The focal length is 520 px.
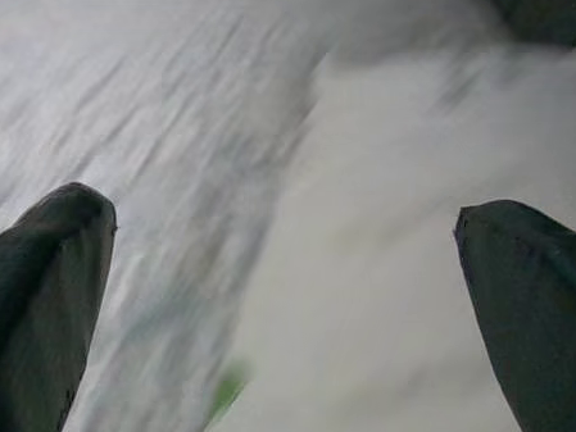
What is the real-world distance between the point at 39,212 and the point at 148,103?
2.451 feet

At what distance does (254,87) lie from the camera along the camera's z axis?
0.848 m

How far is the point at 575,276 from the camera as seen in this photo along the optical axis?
0.074 meters

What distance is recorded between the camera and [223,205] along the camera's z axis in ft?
1.943

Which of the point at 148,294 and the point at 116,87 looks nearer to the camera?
the point at 148,294

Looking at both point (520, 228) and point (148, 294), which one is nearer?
point (520, 228)

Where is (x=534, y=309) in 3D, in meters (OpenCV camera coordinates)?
(0.037, 0.014, 0.083)

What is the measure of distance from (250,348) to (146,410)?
13.2cm

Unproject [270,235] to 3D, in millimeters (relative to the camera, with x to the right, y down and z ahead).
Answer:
(-14, 14, 383)

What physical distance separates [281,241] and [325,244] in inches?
1.52

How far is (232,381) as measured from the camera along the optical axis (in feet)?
0.963

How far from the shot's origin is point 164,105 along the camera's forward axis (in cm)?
78.1

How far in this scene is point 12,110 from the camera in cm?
73.6

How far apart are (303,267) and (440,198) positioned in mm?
96

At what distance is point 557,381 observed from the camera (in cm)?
7.8

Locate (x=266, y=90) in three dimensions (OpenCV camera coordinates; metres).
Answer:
(-0.036, -0.206, 0.849)

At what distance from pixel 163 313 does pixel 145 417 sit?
0.099 m

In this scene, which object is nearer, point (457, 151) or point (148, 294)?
point (457, 151)

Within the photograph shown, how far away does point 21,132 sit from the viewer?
2.252 feet

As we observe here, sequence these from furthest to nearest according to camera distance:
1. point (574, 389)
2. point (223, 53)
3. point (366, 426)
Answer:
point (223, 53) > point (366, 426) > point (574, 389)

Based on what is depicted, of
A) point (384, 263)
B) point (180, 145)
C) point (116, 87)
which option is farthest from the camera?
point (116, 87)

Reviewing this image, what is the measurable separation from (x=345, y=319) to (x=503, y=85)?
30.9cm

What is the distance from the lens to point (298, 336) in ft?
0.947
